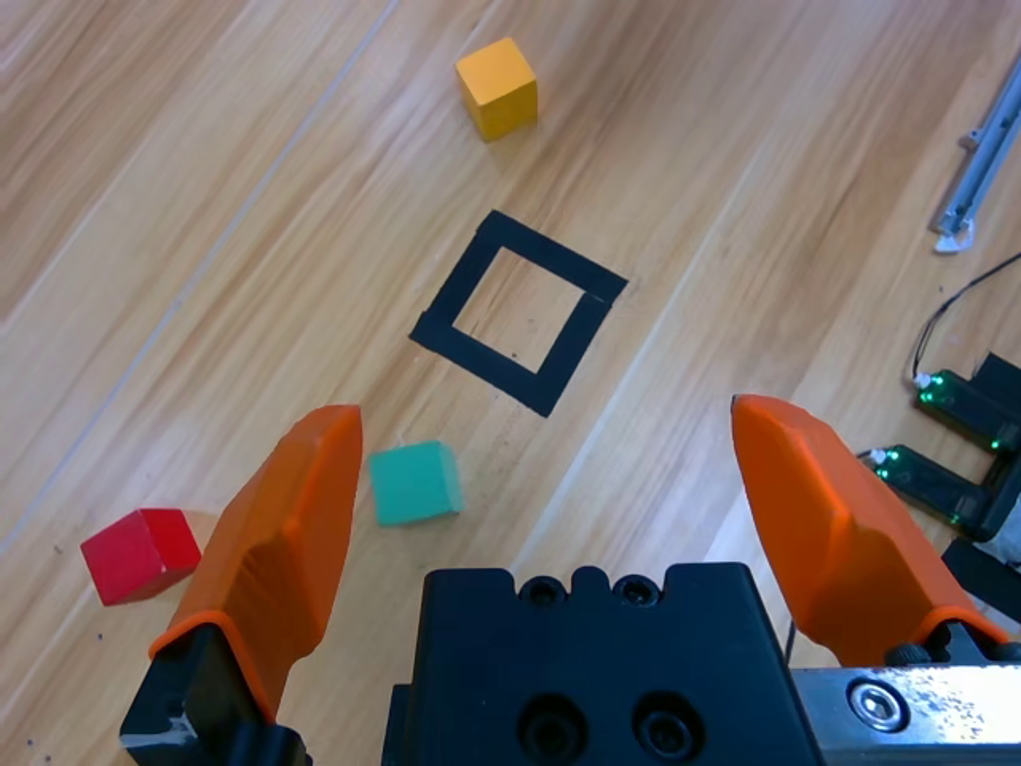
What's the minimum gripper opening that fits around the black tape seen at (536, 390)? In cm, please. Approximately 10.1 centimetres.
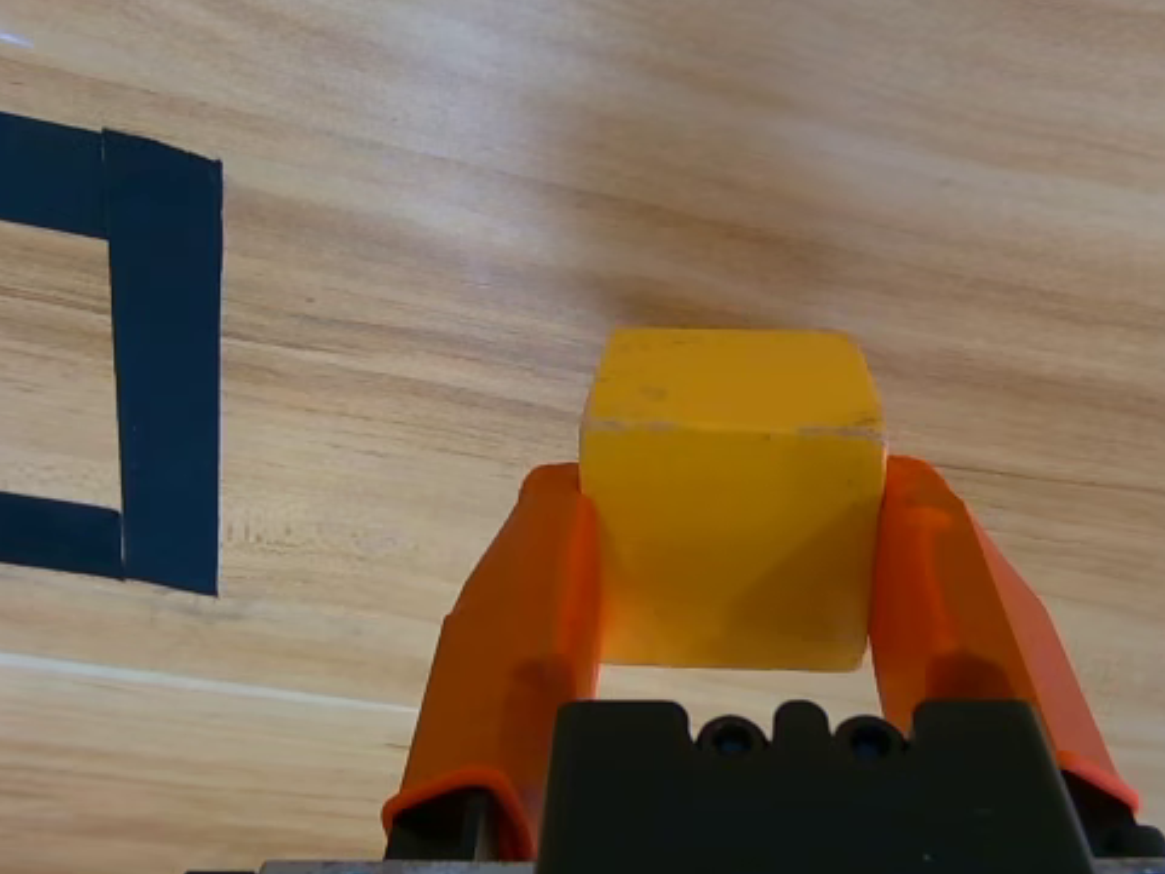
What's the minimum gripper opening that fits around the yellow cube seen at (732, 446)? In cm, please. Approximately 3.9 centimetres.
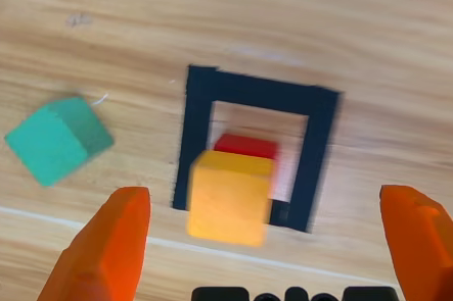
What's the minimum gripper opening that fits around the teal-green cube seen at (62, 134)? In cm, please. Approximately 5.4 centimetres.
